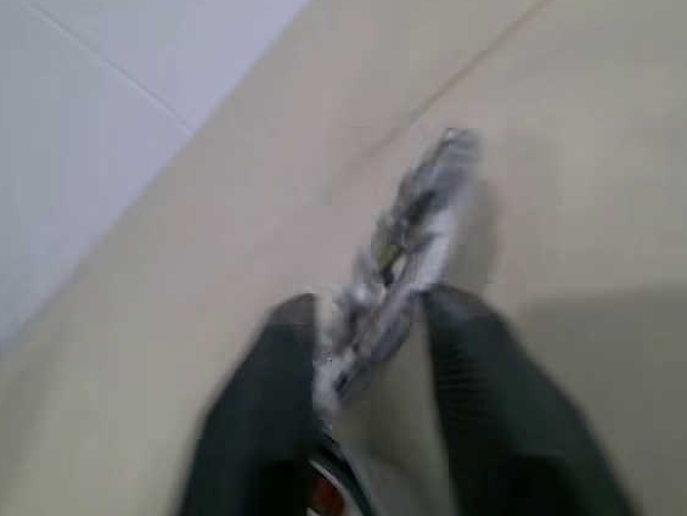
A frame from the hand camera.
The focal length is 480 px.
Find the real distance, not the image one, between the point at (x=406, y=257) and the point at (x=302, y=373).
40 millimeters.

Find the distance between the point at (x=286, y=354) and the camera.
75 millimeters.

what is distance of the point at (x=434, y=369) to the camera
89 millimeters.

